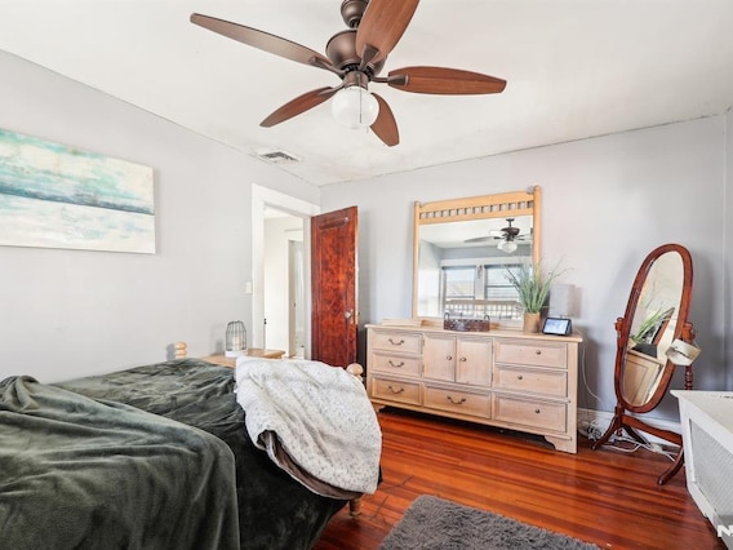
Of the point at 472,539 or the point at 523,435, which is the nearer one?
the point at 472,539

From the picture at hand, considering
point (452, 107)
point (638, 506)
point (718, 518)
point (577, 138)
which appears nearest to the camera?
point (718, 518)

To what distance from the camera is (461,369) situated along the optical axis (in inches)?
116

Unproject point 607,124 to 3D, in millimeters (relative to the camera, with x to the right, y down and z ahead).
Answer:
(1879, -1172, 2648)

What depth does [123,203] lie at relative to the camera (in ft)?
7.92

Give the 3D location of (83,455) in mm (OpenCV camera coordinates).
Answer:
(-842, 537, 1086)

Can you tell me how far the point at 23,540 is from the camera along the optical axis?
811 millimetres

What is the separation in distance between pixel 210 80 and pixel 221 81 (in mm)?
58

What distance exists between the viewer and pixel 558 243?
9.93 feet

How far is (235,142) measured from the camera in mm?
3104

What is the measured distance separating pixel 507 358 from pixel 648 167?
189 cm

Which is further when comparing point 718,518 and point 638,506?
point 638,506

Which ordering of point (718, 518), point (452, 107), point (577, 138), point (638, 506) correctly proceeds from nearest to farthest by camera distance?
point (718, 518) → point (638, 506) → point (452, 107) → point (577, 138)

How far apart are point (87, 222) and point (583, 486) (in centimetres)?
344

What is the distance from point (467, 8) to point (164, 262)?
251 cm

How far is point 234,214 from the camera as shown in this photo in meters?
3.24

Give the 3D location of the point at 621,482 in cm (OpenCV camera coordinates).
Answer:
(157, 127, 209)

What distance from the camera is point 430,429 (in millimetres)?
2964

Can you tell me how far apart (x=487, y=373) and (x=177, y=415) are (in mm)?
2243

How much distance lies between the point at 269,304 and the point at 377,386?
9.88 ft

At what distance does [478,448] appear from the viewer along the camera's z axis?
2.58 metres

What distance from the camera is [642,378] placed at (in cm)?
241

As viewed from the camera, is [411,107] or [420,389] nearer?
[411,107]
